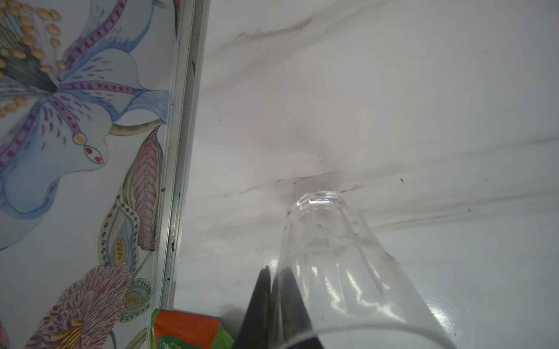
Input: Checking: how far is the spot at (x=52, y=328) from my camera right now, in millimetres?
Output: 143 mm.
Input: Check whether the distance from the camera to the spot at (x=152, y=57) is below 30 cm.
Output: Yes.
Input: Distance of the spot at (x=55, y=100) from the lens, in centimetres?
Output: 11.3 cm.
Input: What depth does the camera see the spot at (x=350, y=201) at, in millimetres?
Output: 144 mm.
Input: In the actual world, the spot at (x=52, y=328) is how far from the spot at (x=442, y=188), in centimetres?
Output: 29.3 cm.
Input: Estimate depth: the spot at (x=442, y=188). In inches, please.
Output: 5.3 in.
